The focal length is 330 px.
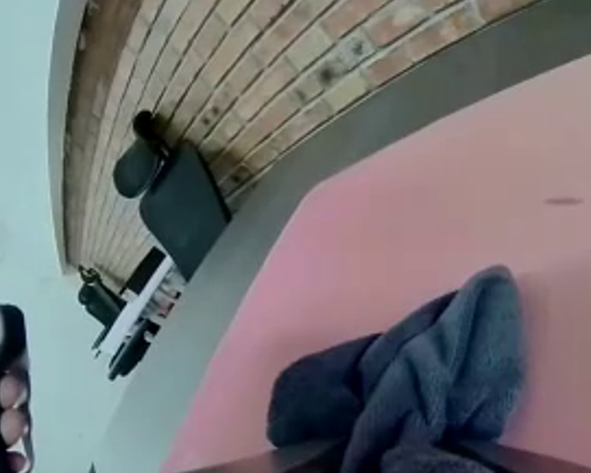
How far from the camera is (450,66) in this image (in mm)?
425

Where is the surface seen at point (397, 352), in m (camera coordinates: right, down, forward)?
(0.035, 0.041, 0.108)

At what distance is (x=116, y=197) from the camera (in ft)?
5.532

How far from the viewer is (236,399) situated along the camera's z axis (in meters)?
0.247

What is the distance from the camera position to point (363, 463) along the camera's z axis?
8.1 centimetres

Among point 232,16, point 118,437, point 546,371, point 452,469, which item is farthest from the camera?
point 232,16

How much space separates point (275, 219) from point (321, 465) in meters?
0.445

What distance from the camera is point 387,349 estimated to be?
0.111 meters

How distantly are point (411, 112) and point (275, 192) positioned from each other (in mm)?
317

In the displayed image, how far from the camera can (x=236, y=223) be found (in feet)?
2.412

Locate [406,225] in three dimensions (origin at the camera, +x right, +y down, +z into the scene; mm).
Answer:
(77, -9, 224)

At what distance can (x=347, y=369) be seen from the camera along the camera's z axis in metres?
0.112

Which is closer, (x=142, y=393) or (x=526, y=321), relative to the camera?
(x=526, y=321)

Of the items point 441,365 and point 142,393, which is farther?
point 142,393

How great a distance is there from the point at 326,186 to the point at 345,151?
0.295 ft

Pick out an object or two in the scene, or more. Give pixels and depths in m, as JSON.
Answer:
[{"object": "cloth", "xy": [417, 362], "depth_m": 0.099}]

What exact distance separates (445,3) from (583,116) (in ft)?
1.469

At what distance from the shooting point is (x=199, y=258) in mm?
1134
